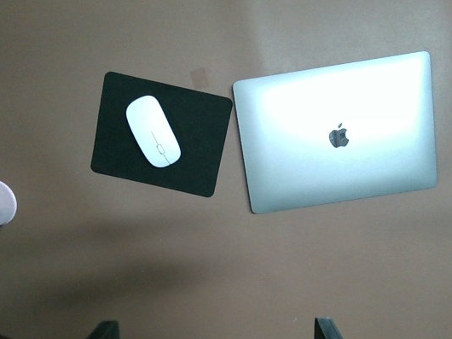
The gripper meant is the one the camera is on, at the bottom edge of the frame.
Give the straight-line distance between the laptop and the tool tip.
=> 42.5 centimetres.
